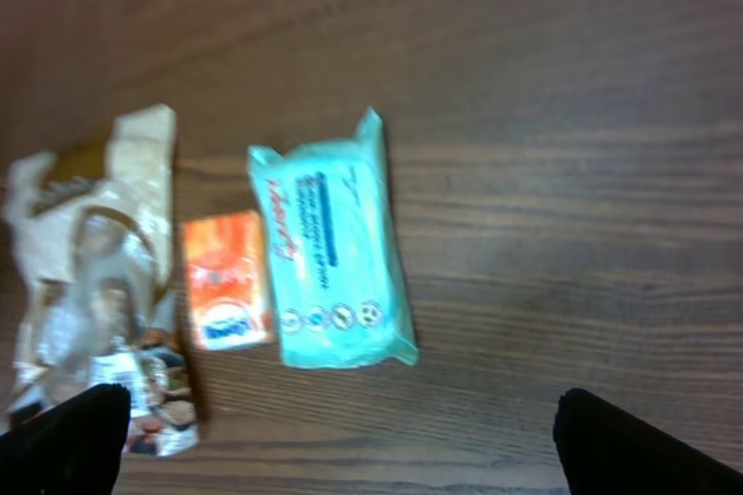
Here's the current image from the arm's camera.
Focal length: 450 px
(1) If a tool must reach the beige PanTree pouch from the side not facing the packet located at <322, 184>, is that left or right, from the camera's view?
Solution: Left
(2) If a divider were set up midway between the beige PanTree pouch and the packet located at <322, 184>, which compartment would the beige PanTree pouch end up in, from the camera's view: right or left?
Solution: Left
